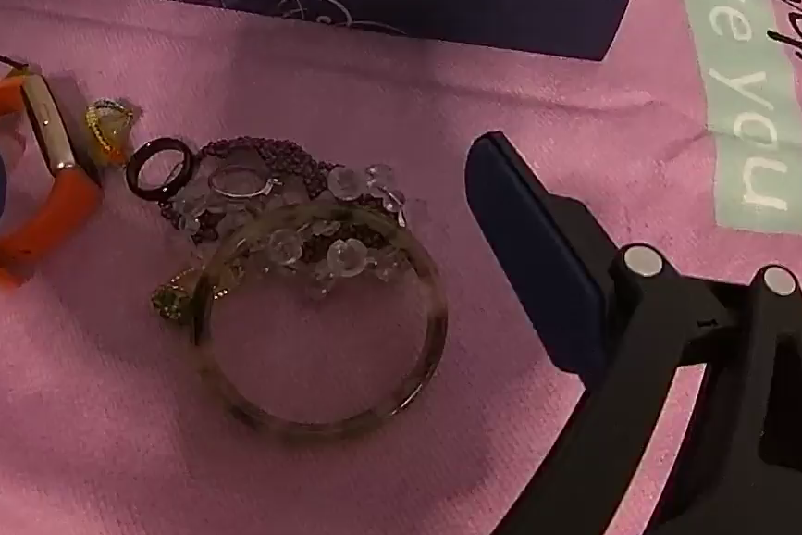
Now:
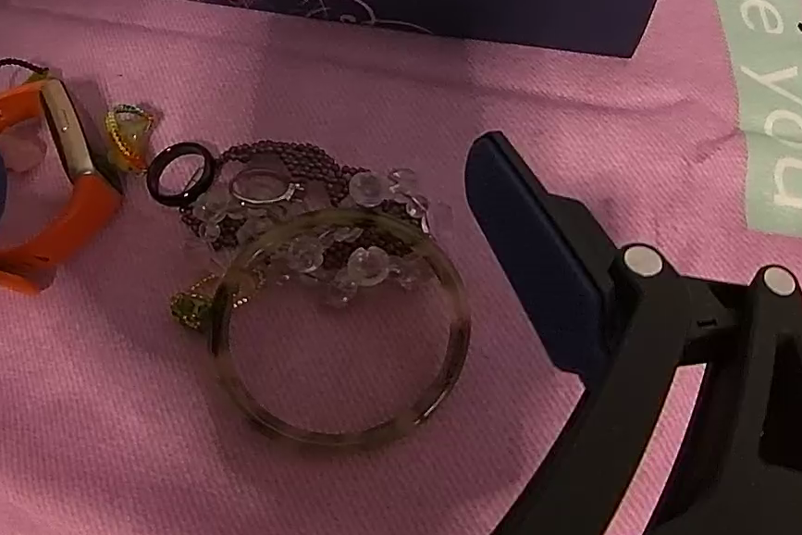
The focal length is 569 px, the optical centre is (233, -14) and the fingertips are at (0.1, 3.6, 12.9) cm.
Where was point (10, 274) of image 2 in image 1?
out of view
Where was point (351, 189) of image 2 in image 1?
[329, 183]
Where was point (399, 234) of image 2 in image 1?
[376, 227]
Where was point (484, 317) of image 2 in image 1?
[460, 309]
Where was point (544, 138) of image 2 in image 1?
[517, 137]
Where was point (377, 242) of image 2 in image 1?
[355, 234]
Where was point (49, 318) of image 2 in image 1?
[30, 312]
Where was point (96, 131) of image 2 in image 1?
[77, 126]
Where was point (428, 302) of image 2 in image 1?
[405, 294]
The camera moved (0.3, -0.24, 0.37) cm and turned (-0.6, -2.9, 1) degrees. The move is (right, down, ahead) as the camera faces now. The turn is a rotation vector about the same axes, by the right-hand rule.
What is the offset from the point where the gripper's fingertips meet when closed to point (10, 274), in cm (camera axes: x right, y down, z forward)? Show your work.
Match in image 1: out of view, so can't triangulate
Depth by eye ≈ 13.9 cm
Right of the camera ≈ -6.4 cm
Down from the camera ≈ 8.3 cm
Offset = (right, down, depth) − fingertips = (-6.4, 8.3, 13.9) − (0.1, 3.6, 12.9) = (-6.5, 4.7, 1.0) cm
Between the fingers? no
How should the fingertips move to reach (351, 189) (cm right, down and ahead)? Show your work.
Match in image 1: (329, 183)
Lens distortion: too large to triangulate
Depth by eye ≈ 13.6 cm
Right of the camera ≈ 3.0 cm
Down from the camera ≈ 5.2 cm
Offset = (right, down, depth) − fingertips = (3.0, 5.2, 13.6) − (0.1, 3.6, 12.9) = (2.9, 1.6, 0.7) cm
Between the fingers? maybe
